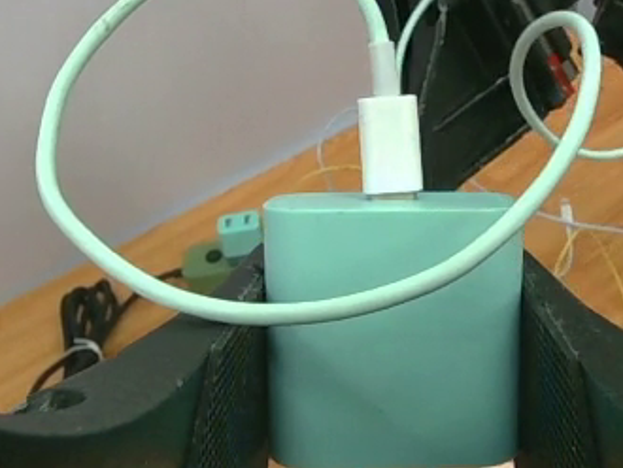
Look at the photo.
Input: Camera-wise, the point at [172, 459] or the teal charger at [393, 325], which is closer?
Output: The point at [172, 459]
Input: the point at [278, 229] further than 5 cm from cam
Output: Yes
